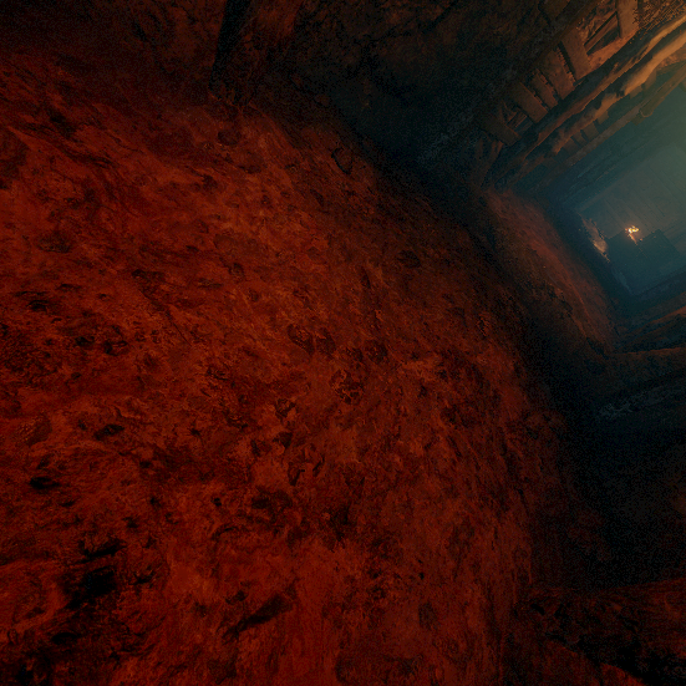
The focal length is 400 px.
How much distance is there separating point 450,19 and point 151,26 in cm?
338

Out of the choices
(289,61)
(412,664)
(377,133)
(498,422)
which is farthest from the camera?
(377,133)

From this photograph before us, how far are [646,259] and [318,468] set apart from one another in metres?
19.3

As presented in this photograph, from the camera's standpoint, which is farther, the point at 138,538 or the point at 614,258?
the point at 614,258

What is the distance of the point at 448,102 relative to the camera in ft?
19.8

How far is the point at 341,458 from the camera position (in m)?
2.16

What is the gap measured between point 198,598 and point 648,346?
779 cm

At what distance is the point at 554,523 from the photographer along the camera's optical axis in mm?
3208

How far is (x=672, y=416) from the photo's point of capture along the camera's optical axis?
17.7 feet

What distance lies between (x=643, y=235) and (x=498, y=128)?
681 inches

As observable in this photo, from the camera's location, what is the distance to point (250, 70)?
276 cm

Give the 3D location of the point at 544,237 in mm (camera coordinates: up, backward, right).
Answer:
(2557, -9483, 4854)

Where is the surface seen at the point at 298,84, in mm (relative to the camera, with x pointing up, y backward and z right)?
(2606, -3877, -448)

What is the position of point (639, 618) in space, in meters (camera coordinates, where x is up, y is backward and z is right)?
(-1.27, -1.91, 1.37)

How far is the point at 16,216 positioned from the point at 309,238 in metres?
1.73

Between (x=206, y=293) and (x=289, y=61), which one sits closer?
(x=206, y=293)

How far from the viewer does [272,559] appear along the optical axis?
1662mm

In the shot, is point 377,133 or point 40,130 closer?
point 40,130

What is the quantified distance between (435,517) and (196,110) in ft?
10.2

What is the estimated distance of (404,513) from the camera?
7.45 feet

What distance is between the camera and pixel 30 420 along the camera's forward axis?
1.35 m

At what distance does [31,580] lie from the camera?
3.71ft

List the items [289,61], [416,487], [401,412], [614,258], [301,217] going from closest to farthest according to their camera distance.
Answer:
[416,487], [401,412], [301,217], [289,61], [614,258]
